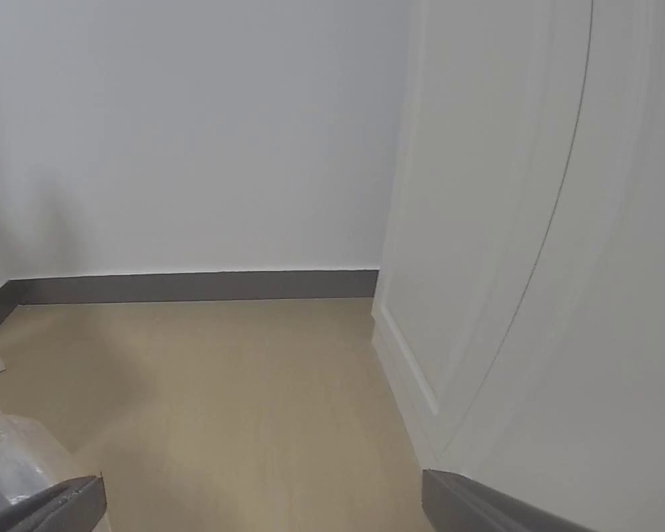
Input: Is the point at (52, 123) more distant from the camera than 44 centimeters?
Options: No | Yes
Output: Yes
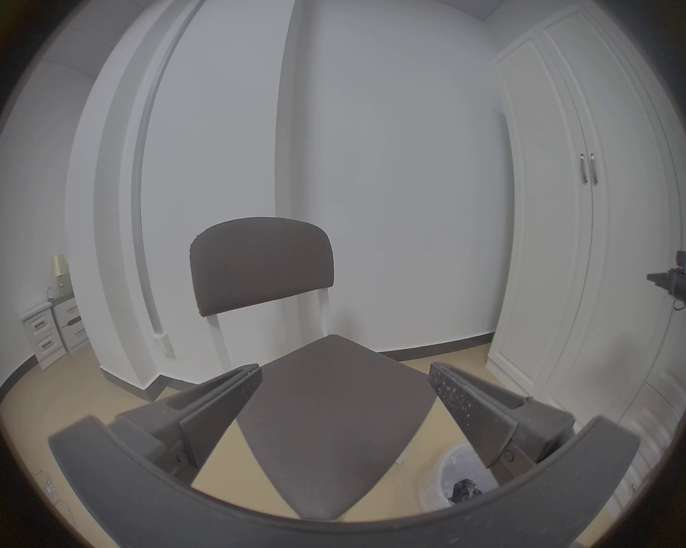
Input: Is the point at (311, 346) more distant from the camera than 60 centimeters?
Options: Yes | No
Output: No
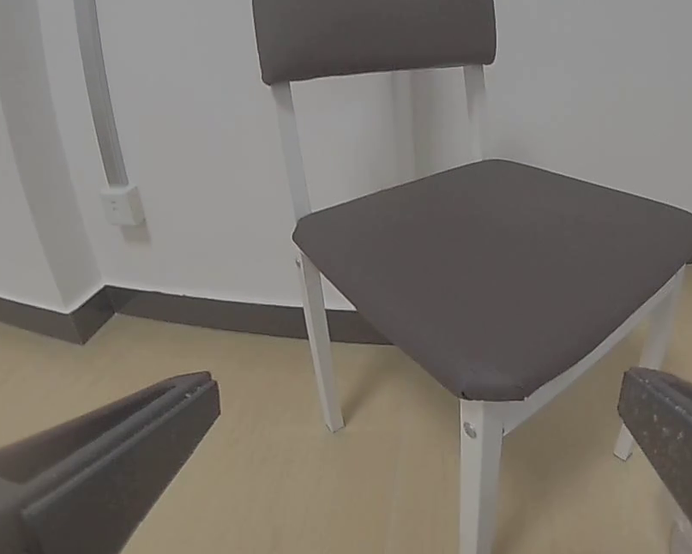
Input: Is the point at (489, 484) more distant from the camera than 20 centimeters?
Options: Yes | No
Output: Yes
